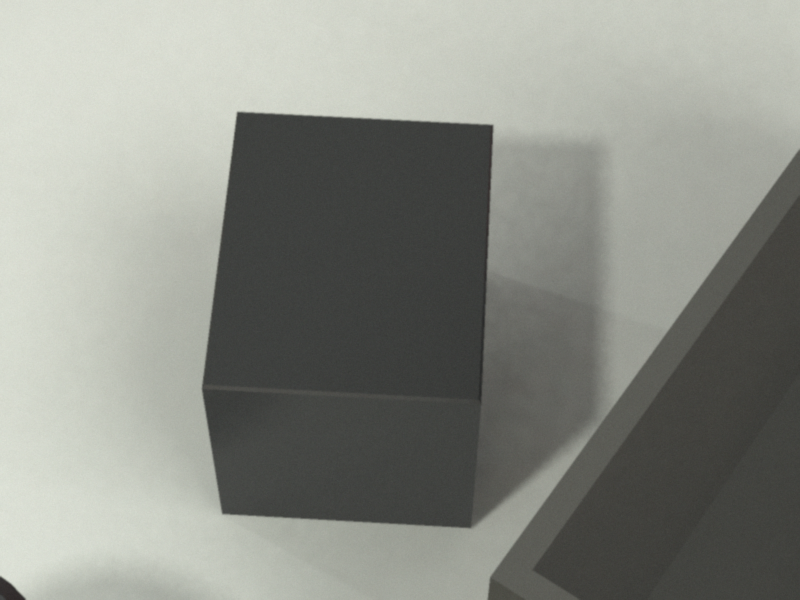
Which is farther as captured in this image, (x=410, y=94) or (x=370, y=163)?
(x=410, y=94)

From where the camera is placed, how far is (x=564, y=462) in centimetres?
59.4

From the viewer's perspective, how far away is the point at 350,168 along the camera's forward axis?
1.822 feet

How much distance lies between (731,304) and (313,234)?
14.6 cm

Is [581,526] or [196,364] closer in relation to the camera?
[581,526]

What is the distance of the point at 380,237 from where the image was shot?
0.54 meters

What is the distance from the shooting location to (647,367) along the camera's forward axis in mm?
415

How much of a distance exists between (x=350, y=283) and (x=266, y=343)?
1.13 inches

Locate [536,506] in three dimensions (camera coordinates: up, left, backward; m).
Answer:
(-0.060, -0.040, -0.586)

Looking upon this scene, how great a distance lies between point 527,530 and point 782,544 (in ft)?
0.66

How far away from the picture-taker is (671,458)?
1.552ft

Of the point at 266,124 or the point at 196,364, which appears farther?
the point at 196,364

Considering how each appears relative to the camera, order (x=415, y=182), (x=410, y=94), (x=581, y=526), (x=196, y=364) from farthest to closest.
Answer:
1. (x=410, y=94)
2. (x=196, y=364)
3. (x=415, y=182)
4. (x=581, y=526)

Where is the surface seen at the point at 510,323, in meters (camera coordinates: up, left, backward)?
(-0.007, -0.034, -0.619)

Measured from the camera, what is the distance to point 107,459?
59.4 centimetres

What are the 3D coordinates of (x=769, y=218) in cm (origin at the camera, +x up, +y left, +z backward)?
(1.8, -8.0, -43.5)

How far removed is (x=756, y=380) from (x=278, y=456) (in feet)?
0.43

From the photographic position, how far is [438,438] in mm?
535

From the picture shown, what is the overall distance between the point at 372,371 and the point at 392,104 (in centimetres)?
16.4

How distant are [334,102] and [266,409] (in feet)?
0.54

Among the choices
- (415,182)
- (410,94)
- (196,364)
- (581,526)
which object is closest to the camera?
(581,526)

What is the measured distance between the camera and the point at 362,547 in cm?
57.9

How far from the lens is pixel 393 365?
20.58 inches
